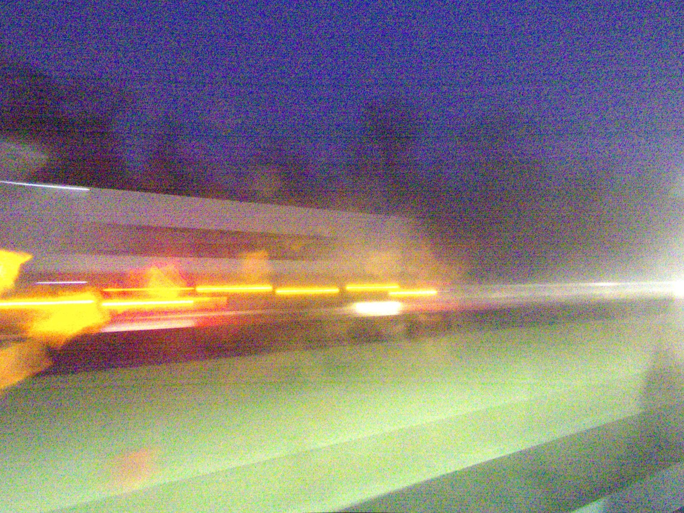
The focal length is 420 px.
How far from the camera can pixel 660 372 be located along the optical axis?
4774 millimetres

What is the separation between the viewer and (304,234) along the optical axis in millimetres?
16145

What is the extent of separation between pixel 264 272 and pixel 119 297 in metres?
4.63

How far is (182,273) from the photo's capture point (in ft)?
46.0

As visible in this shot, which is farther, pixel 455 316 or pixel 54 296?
pixel 54 296

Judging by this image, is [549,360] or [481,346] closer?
[481,346]

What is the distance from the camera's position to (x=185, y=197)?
46.3ft

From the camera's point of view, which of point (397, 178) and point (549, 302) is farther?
point (397, 178)

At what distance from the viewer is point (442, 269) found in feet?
62.0

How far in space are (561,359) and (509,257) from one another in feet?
174

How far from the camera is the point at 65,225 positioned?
12640mm

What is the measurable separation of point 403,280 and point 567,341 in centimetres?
1425

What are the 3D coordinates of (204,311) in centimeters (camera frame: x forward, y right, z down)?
(1426, -460, 176)

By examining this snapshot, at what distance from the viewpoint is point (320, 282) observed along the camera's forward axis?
16.4m

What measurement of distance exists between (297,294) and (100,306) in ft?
20.8

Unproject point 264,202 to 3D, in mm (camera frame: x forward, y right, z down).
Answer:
(15448, -2805, -1877)

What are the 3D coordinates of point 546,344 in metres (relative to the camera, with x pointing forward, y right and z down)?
(3.92, 1.95, 0.80)

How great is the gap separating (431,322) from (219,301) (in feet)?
33.6

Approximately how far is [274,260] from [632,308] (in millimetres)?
11876

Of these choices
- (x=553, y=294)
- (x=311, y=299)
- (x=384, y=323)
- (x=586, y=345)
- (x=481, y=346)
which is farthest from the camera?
(x=311, y=299)

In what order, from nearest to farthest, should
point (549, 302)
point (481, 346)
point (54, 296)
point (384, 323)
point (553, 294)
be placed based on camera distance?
1. point (481, 346)
2. point (384, 323)
3. point (553, 294)
4. point (549, 302)
5. point (54, 296)

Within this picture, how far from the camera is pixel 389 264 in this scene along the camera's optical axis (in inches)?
708

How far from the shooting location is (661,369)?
4.81 m
